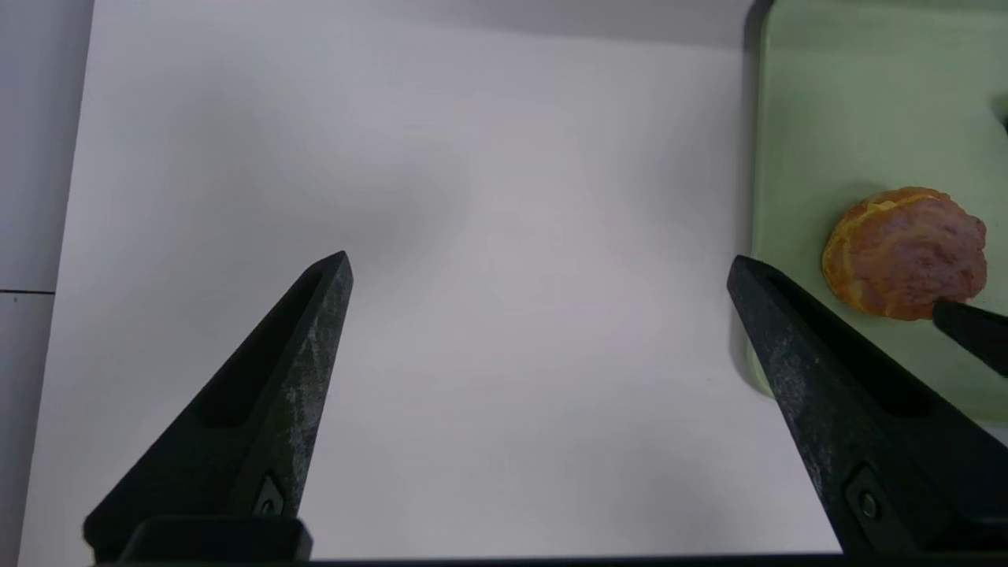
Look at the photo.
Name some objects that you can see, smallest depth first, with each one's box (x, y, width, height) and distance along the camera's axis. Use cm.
- brown bread roll: [821, 187, 166, 134]; 26.6 cm
- green tray: [751, 0, 257, 423]; 32.4 cm

